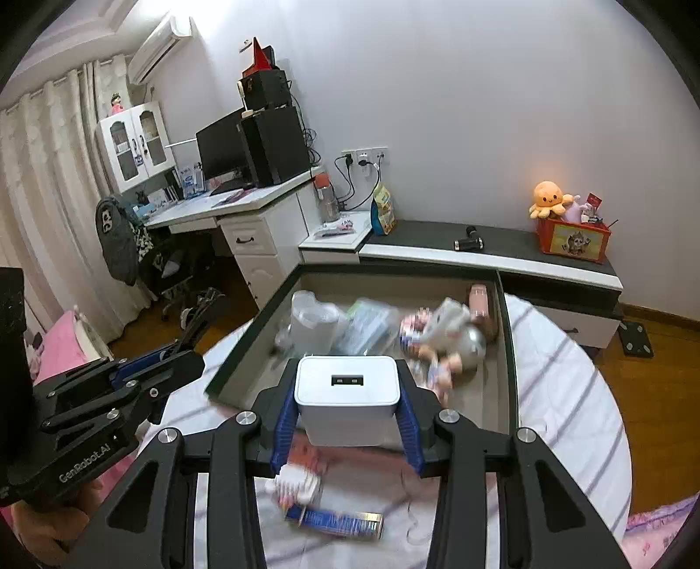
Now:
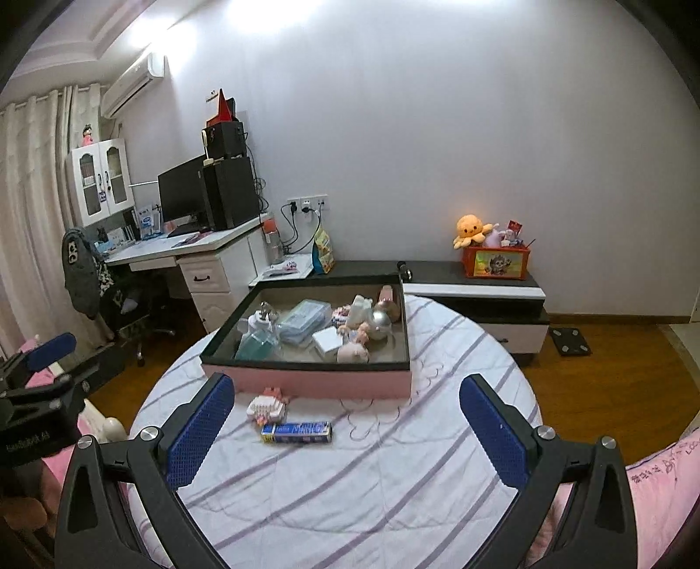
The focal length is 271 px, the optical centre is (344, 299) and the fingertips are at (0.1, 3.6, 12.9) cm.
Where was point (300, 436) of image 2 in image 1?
[338, 534]
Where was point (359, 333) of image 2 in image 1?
[444, 375]
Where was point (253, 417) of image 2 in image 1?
[274, 494]
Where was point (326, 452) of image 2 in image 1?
[371, 554]
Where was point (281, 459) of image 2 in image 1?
[309, 553]
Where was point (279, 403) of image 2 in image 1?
[312, 478]
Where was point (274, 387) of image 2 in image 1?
[308, 448]
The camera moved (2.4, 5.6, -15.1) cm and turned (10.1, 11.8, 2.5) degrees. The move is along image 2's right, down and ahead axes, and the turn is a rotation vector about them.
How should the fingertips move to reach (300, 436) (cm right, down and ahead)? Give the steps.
Match in image 1: (338, 534)
Lens distortion: too large to triangulate
Depth ≈ 26.5 cm
Right of the camera ≈ -4.8 cm
Down from the camera ≈ 14.9 cm
Offset = (right, down, depth) - fingertips = (-4.8, 14.9, 26.5) - (0.1, 3.6, 12.9) = (-4.9, 11.3, 13.6) cm
Between the fingers? no
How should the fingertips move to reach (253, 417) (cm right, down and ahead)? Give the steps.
Match in image 1: (274, 494)
Lens distortion: too large to triangulate
Depth ≈ 28.6 cm
Right of the camera ≈ -10.9 cm
Down from the camera ≈ 14.0 cm
Offset = (right, down, depth) - fingertips = (-10.9, 14.0, 28.6) - (0.1, 3.6, 12.9) = (-11.0, 10.4, 15.7) cm
Between the fingers? no
